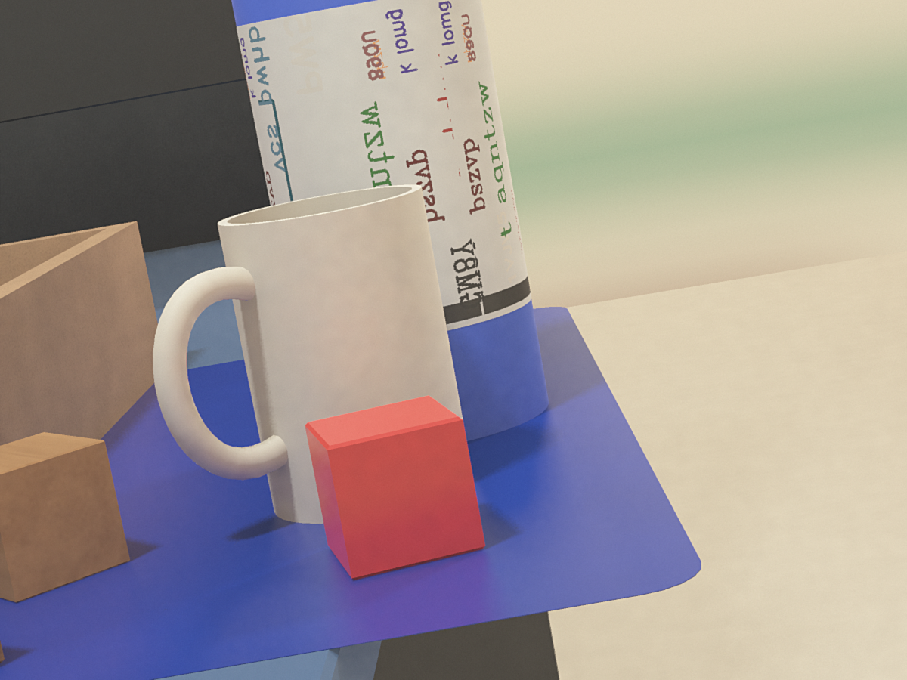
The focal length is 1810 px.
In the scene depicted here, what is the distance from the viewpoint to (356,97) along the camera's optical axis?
61.2 cm

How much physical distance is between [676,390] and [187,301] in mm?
3342

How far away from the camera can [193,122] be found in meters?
1.485

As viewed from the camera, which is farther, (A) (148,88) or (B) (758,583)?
(B) (758,583)

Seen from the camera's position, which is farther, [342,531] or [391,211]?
[391,211]

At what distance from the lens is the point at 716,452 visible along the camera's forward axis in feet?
10.764

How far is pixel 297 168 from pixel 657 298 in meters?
4.399

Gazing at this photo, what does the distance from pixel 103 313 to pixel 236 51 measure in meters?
0.256

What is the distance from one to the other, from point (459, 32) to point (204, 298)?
14.7 centimetres

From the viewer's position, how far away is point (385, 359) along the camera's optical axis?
21.68 inches

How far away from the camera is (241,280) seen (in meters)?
0.549

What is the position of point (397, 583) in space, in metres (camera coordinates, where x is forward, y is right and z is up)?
(0.486, -0.015, -0.065)

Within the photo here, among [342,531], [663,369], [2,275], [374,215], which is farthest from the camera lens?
[663,369]

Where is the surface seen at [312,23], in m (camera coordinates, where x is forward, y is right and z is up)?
(0.610, -0.047, 0.107)

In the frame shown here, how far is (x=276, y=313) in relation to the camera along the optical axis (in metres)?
0.550

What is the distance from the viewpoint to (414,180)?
618 mm

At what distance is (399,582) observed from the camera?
487 millimetres

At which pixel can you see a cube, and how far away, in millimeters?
[395, 486], 494 millimeters
